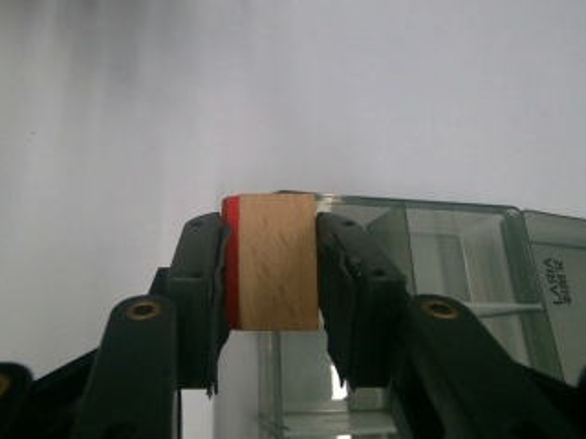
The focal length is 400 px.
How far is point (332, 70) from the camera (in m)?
0.256
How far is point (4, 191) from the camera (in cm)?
19.6
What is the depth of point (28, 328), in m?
0.180
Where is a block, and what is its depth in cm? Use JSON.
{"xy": [271, 251], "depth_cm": 8.7}
